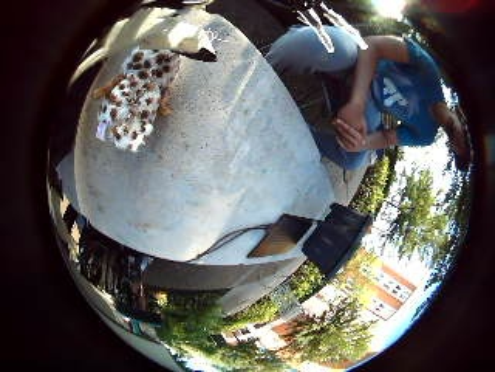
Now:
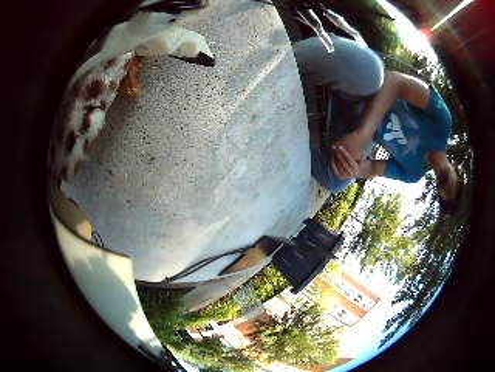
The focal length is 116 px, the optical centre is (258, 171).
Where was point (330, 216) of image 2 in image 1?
[364, 205]
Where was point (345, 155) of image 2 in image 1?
[345, 127]
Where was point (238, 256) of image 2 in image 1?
[263, 235]
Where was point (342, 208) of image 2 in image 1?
[376, 195]
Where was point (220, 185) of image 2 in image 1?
[233, 161]
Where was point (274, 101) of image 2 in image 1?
[259, 97]
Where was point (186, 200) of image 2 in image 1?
[210, 173]
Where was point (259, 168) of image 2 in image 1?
[260, 147]
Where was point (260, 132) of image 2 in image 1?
[254, 121]
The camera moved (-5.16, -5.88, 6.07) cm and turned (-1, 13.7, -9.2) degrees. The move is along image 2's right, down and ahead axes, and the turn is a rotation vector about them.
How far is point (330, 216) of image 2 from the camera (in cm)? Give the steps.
Same point in image 1: (364, 205)
Lens distortion: too large to triangulate
Depth by eye ≈ 371.8 cm
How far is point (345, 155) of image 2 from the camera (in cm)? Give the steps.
Same point in image 1: (345, 127)
Lens distortion: too large to triangulate
Depth by eye ≈ 31.6 cm
